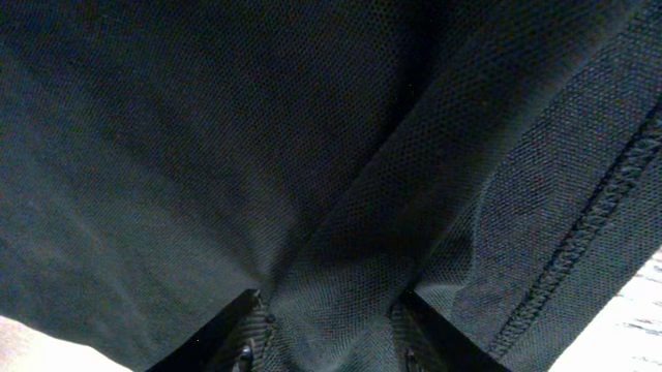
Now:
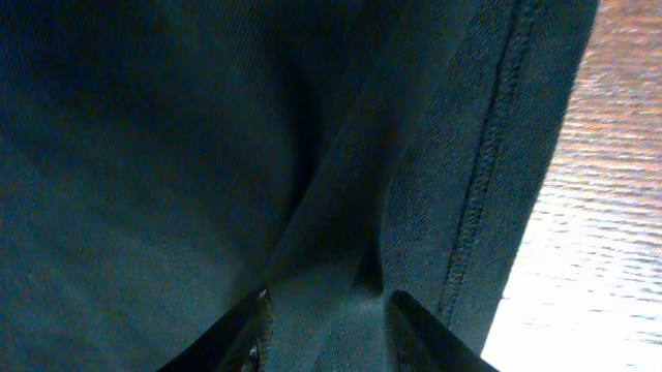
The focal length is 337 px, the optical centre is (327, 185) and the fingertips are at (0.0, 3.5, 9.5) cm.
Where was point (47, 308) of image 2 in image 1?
[54, 238]
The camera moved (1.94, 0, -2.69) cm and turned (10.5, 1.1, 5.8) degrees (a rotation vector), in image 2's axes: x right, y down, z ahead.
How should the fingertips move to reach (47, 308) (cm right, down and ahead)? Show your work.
In image 1: (54, 238)
Lens distortion: small
With the camera's turn undone = (54, 238) rotated by (-10.5, -1.1, -5.8) degrees = (38, 336)
Disparity in y = 336 - 308 = 28 px
Pixels from centre = 336 - 185 = 151 px
Depth = (focal length * move down - pixels from centre * move ahead) / disparity = (337 * 0 - 151 * (-2.69)) / 28 = (0 - (-406.19)) / 28 = 406.19 / 28 = 14.5 cm
Right of the camera ~ -12.3 cm
Down from the camera ~ 5.4 cm
Offset = (right, down, depth) - fingertips = (-12.3, 5.4, 14.5) - (0.0, 3.5, 9.5) = (-12.3, 1.9, 5.0) cm
Would closing now pinch that exact spot? no
